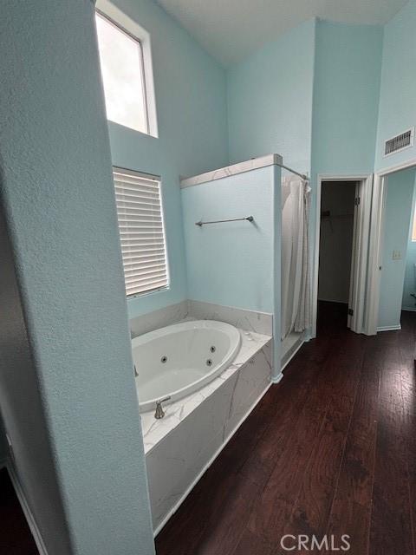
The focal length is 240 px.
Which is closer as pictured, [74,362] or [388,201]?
[74,362]

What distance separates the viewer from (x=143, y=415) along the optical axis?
4.06ft

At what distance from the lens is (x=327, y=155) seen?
8.59ft

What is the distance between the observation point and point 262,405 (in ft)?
6.17

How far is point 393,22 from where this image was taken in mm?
2324

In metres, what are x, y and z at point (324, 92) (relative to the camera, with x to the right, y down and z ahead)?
(1.23, -1.95, 2.49)

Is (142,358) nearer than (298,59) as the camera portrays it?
Yes

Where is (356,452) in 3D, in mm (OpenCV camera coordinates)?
(904, 1062, 1438)

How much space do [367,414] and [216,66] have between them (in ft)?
12.5

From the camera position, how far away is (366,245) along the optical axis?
2.79 meters

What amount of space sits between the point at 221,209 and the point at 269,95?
1.59 m

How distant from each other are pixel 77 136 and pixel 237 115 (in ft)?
9.81

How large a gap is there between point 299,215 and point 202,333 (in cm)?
152

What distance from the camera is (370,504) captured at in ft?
3.80

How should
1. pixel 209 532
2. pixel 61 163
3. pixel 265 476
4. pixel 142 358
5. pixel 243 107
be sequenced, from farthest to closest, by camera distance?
pixel 243 107
pixel 142 358
pixel 265 476
pixel 209 532
pixel 61 163

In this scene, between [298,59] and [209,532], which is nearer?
[209,532]

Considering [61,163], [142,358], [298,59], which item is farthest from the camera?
[298,59]

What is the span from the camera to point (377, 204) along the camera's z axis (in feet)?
8.72

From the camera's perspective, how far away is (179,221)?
253 centimetres

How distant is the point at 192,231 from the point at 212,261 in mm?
394

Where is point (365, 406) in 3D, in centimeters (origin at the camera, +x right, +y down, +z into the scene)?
(120, 98, 181)

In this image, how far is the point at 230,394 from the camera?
5.14ft

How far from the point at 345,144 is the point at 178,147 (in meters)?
1.83
